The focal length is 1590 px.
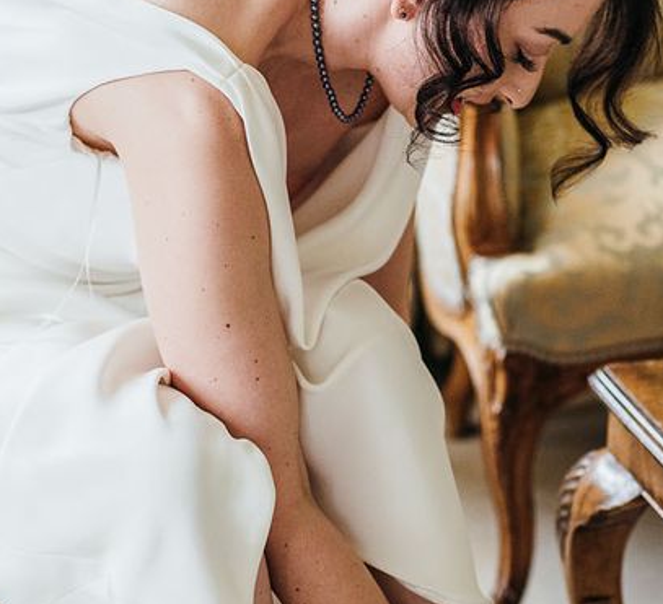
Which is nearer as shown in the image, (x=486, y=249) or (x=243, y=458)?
(x=243, y=458)

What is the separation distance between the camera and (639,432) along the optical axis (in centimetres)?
153

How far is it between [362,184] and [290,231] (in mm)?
260

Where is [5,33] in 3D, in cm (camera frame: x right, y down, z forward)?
(-31, -26, 153)

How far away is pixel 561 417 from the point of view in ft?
9.41

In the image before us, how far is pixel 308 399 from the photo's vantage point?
1.45 meters

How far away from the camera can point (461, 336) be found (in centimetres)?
223

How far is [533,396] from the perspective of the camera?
2110 mm

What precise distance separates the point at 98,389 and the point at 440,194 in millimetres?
990

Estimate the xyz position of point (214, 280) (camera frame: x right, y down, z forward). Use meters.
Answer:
(-0.10, -0.02, 1.31)

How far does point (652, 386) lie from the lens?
5.25 ft

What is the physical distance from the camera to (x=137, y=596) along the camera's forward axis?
1.32 m

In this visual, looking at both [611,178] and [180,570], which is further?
[611,178]

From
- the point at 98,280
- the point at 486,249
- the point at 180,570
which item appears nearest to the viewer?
the point at 180,570

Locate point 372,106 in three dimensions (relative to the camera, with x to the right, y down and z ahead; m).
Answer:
(0.04, -0.20, 1.61)

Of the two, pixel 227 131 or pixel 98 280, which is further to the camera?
pixel 98 280

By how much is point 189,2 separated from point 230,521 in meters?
0.46

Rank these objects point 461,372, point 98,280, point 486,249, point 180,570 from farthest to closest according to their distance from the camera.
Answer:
1. point 461,372
2. point 486,249
3. point 98,280
4. point 180,570

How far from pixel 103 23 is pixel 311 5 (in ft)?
0.67

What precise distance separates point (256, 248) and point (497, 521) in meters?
1.16

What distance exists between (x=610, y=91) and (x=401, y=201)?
0.91ft

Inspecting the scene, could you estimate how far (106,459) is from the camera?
132 cm

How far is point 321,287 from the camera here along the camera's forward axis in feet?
4.96
